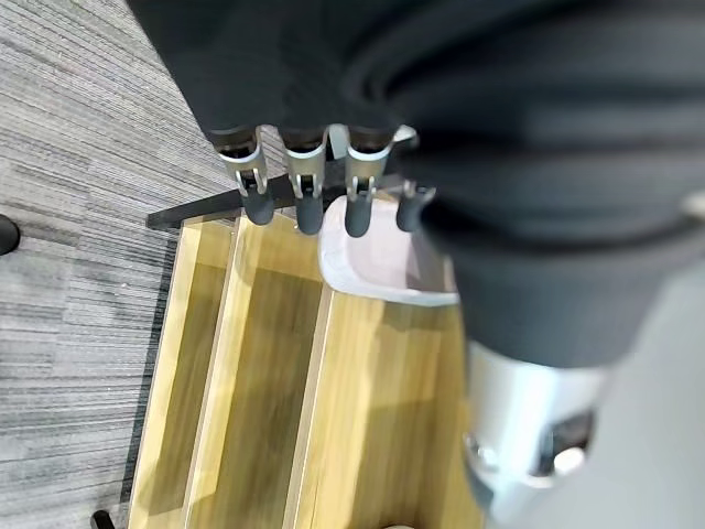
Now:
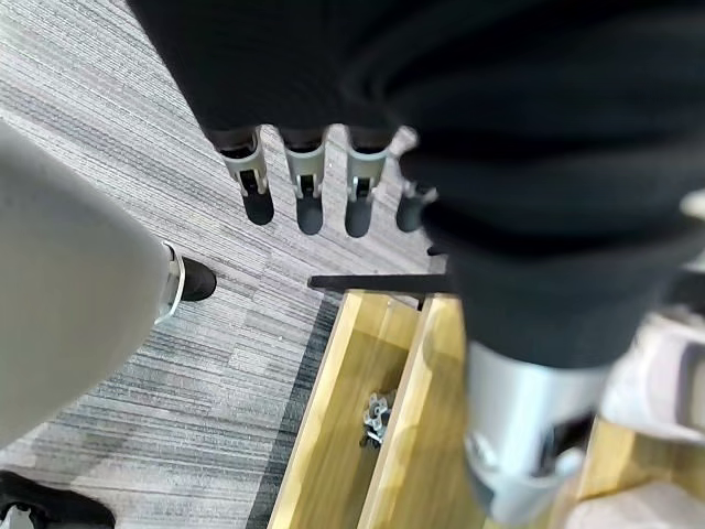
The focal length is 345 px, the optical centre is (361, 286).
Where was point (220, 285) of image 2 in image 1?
[29, 235]
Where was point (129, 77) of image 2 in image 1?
out of view
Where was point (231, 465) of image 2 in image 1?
[94, 418]
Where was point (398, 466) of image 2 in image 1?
[242, 379]
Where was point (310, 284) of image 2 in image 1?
[148, 224]
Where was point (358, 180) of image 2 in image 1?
on the gripper
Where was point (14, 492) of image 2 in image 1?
out of view
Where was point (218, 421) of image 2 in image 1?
[65, 379]
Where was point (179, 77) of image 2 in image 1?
on the gripper
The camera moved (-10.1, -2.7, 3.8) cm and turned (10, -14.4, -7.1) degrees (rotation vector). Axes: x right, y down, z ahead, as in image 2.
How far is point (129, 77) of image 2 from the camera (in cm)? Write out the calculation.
In image 1: out of view, so can't triangulate
Depth ≈ 49.3 cm
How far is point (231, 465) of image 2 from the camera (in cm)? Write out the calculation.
In image 1: (94, 418)
Lens distortion: small
Without the rotation = (94, 418) rotated by (-10, 14.4, 7.1) degrees = (183, 439)
Shift in x = 183 − 231 = -48 px
Pixels from centre = 183 − 361 = -178 px
Depth = (focal length × move right − pixels from centre × move ahead) ÷ shift = (345 × (-10.1) − (-178) × 3.8) ÷ (-48) = (-3484.5 − (-676.4)) ÷ (-48) = -2808.1 ÷ (-48) = 58.5 cm
